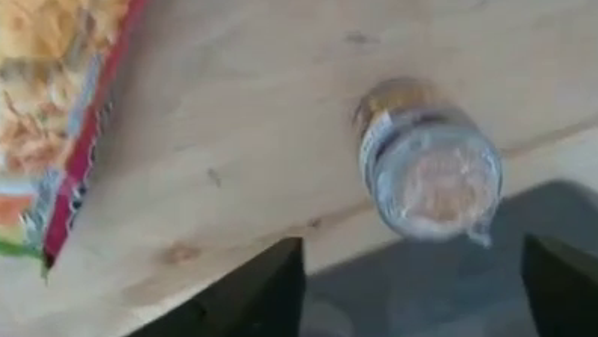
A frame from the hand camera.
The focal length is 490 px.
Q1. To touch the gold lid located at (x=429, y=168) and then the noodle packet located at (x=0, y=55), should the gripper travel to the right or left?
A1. left

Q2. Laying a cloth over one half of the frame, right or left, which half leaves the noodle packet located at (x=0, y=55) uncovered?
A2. right

